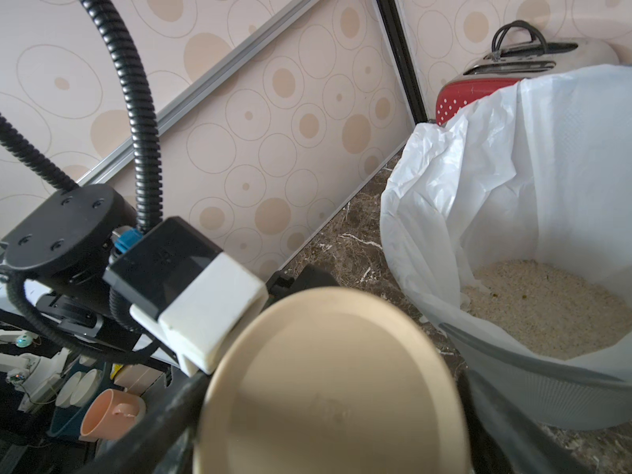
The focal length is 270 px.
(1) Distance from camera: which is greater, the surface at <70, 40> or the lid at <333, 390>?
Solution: surface at <70, 40>
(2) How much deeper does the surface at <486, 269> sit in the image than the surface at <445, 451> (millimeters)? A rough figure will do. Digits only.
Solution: 338
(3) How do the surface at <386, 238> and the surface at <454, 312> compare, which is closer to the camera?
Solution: surface at <454, 312>
